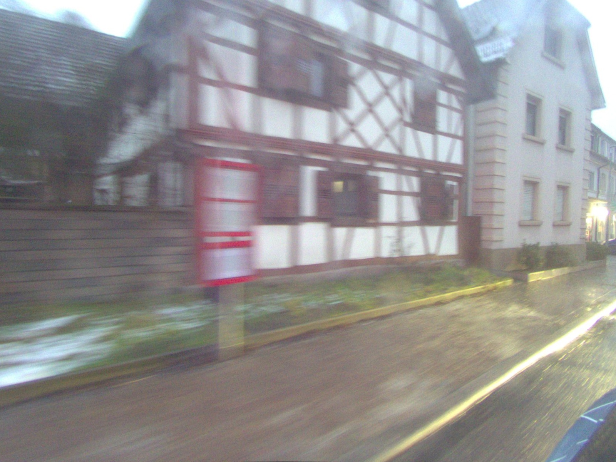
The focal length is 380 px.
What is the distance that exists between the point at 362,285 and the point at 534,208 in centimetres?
907

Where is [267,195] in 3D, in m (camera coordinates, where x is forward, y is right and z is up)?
(6.86, -0.74, 0.62)

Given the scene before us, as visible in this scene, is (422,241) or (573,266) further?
(573,266)

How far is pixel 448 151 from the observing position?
1022 centimetres

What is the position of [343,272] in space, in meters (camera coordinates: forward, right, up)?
(7.91, 0.73, -0.82)

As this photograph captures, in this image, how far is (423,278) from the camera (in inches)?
335

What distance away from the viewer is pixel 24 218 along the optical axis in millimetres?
4813

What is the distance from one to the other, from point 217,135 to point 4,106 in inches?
113

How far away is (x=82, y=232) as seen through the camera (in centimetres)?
521

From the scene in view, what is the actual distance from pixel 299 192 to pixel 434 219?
4277 millimetres

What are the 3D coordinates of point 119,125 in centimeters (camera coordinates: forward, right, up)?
(577, -293, 158)

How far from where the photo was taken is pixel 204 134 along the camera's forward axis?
6.13m

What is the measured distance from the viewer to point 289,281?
7.05 m

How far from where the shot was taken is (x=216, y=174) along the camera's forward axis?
378cm

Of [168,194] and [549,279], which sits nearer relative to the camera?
[168,194]

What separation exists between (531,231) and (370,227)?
7.25 m

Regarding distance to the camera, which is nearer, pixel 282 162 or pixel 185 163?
pixel 185 163

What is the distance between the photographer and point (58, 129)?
18.6ft

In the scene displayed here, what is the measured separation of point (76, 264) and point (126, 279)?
28.1 inches

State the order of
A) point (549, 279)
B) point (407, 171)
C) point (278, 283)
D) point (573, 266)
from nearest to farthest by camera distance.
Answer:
point (278, 283) → point (407, 171) → point (549, 279) → point (573, 266)

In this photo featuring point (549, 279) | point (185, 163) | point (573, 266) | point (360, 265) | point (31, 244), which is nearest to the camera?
point (31, 244)

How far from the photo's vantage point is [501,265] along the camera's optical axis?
38.1 feet

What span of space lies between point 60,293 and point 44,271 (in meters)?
0.35
